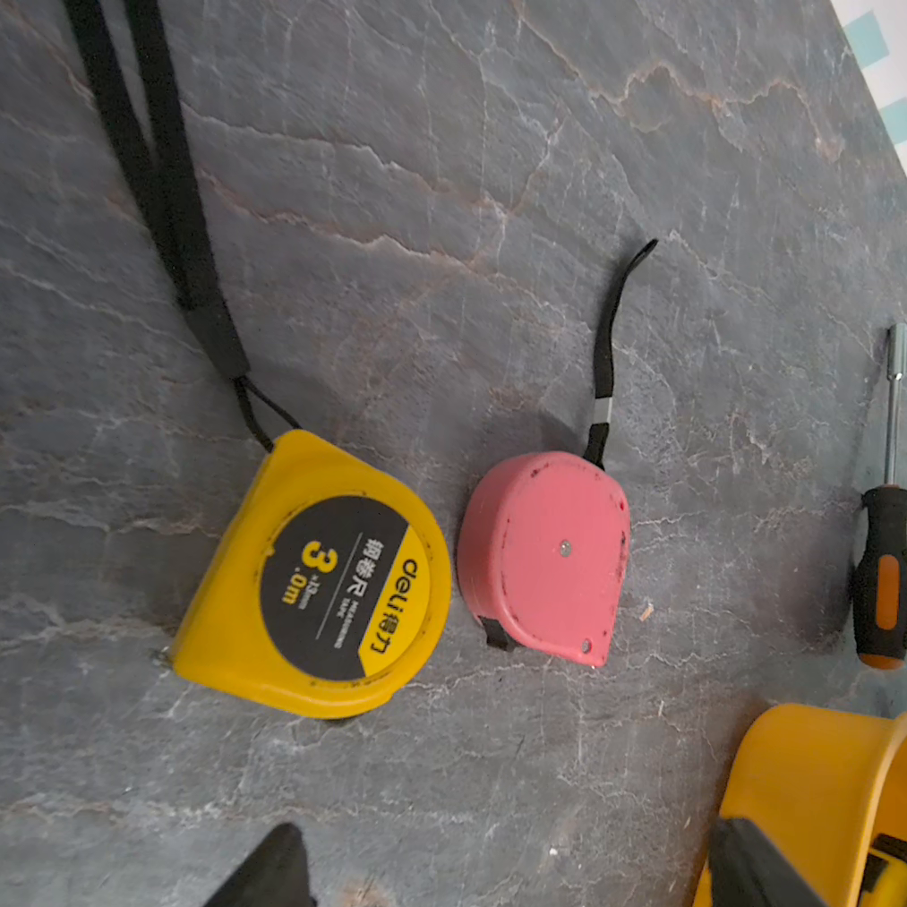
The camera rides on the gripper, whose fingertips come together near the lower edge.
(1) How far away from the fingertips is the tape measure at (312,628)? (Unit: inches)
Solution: 2.5
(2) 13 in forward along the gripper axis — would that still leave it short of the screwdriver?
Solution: No.
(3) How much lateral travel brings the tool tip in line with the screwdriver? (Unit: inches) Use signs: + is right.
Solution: 8.3
